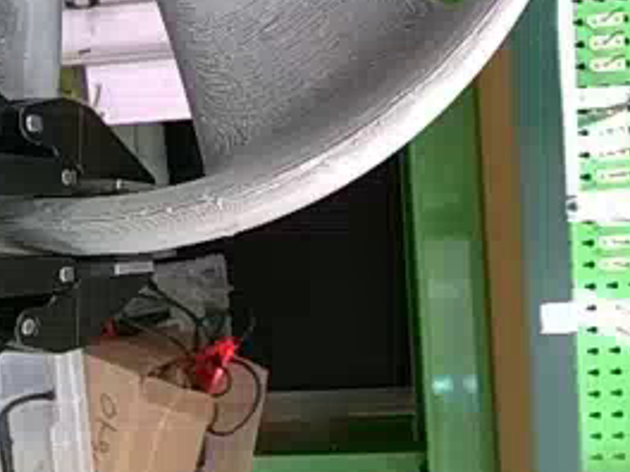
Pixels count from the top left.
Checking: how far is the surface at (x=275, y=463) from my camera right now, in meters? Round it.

1.12 m from the camera.

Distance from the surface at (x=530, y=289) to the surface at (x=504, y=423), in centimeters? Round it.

Roughly 15 cm.

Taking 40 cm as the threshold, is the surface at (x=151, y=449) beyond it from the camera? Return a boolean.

true

